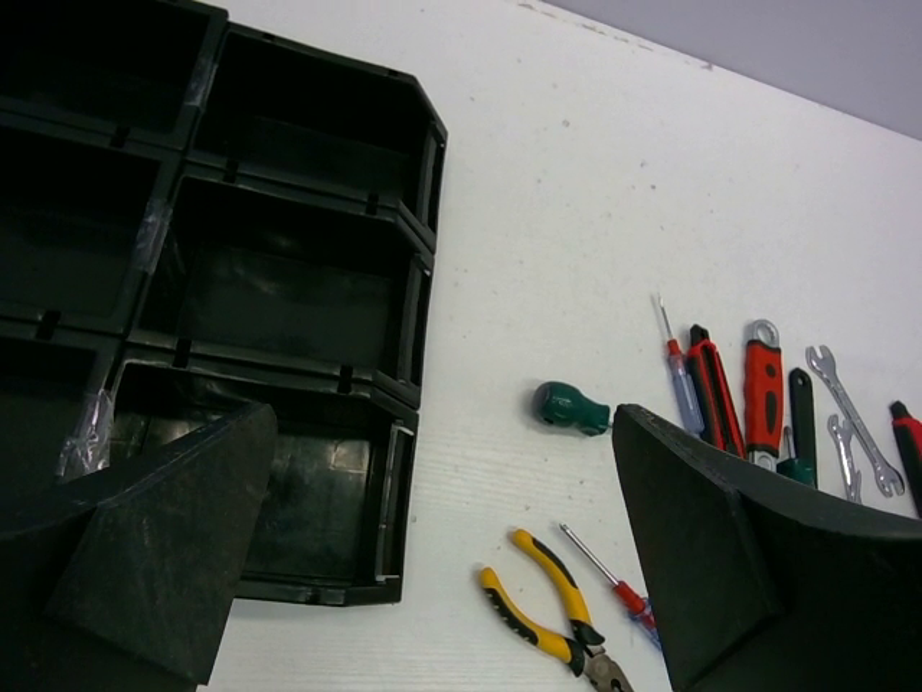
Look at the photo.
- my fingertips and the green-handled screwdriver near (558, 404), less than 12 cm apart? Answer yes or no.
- no
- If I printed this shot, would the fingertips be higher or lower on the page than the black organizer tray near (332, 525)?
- higher
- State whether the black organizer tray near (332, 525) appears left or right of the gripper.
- left
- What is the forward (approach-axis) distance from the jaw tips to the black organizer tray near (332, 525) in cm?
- 6.3 cm
